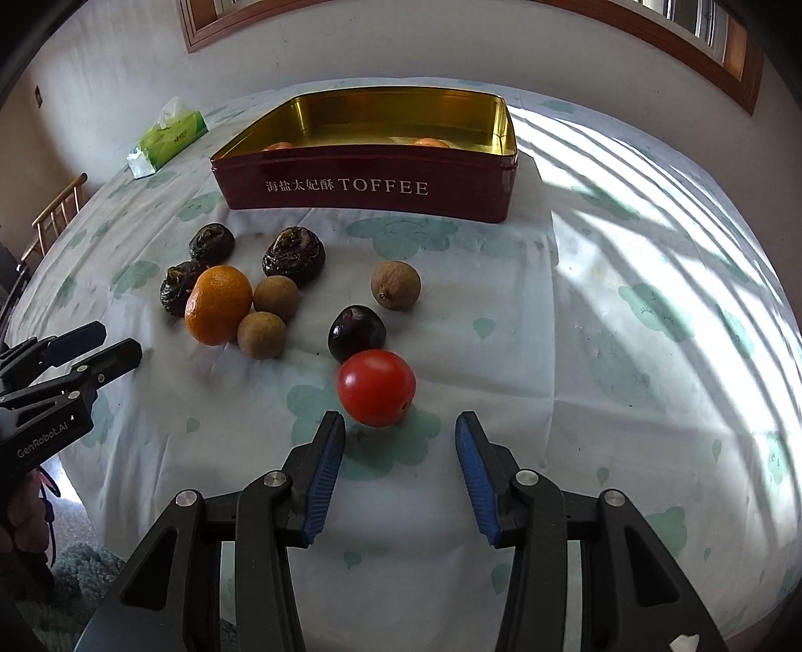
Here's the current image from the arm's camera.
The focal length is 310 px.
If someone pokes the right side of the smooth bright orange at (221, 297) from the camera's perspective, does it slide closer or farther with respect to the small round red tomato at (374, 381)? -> Farther
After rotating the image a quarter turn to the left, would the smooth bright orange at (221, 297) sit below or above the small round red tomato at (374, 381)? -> Below
